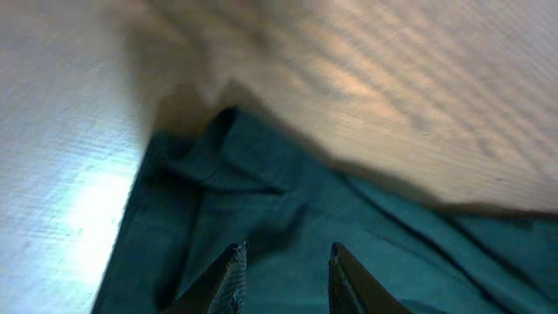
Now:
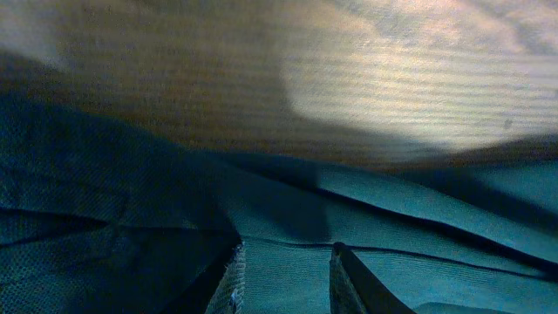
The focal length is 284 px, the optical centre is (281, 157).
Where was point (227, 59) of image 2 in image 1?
[339, 123]
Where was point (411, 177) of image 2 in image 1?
[412, 213]
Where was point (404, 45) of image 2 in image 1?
[422, 135]
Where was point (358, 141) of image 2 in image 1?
[389, 183]
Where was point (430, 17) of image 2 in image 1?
[437, 123]
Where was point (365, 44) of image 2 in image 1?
[404, 130]
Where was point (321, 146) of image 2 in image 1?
[369, 182]
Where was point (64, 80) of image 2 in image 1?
[265, 116]
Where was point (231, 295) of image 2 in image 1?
on the gripper
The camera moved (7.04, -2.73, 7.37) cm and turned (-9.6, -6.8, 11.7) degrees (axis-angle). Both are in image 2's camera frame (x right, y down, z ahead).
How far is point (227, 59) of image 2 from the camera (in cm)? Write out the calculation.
In image 1: (339, 123)
Lens distortion: small
Without the rotation = (339, 123) rotated by (9.6, 6.8, -11.7) degrees = (364, 56)
Parallax in x = 364 - 227 = 137 px
Pixels from centre = 364 - 281 = 83 px
Depth = (focal length * move right - pixels from centre * move ahead) / parallax = (284 * 7.04 - 83 * 7.37) / 137 = (1999.36 - 611.71) / 137 = 1387.65 / 137 = 10.1 cm
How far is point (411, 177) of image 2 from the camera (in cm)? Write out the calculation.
In image 1: (412, 213)
Lens distortion: small
Without the rotation = (412, 213) rotated by (9.6, 6.8, -11.7) degrees = (458, 134)
Parallax in x = 458 - 411 = 47 px
Pixels from centre = 458 - 281 = 177 px
Depth = (focal length * move right - pixels from centre * move ahead) / parallax = (284 * 7.04 - 177 * 7.37) / 47 = (1999.36 - 1304.49) / 47 = 694.87 / 47 = 14.8 cm
